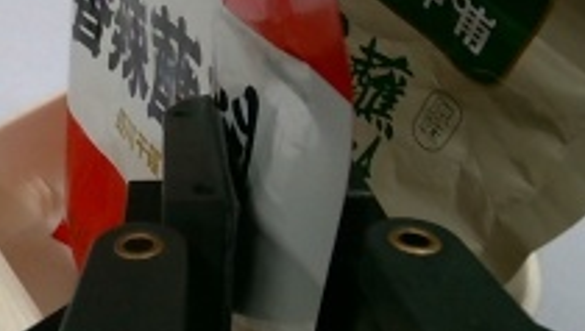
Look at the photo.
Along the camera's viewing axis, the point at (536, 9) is 107 mm out.
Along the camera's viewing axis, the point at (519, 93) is 120 mm out.
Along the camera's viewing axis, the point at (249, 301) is 86 mm out.
